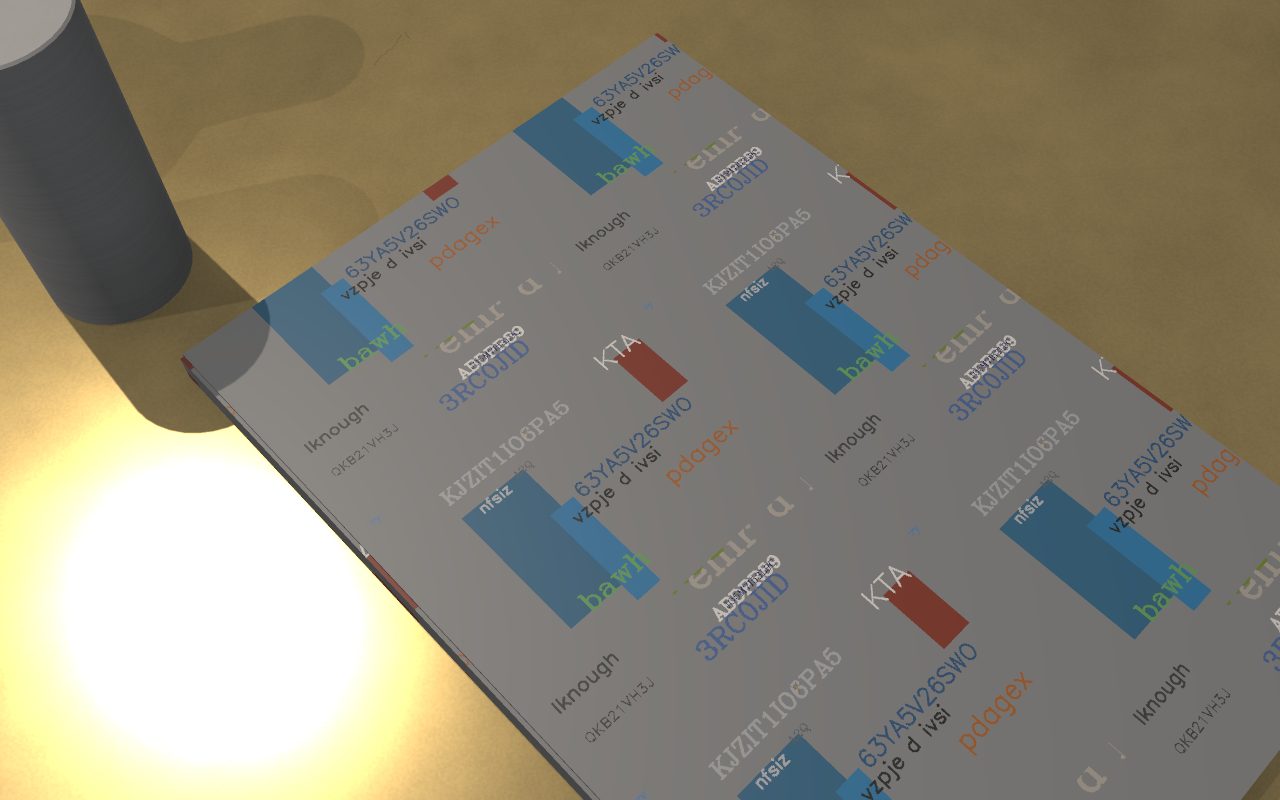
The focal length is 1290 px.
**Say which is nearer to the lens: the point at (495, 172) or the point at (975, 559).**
The point at (975, 559).

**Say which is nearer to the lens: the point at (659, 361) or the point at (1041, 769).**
The point at (1041, 769).

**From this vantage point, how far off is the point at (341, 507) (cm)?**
29.7 centimetres.

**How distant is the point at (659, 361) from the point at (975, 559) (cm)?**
8.9 centimetres.

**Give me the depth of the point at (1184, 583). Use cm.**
29.0 centimetres.

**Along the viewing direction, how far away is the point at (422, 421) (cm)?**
31.0 centimetres.

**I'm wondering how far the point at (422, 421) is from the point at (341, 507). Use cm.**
2.8 centimetres.

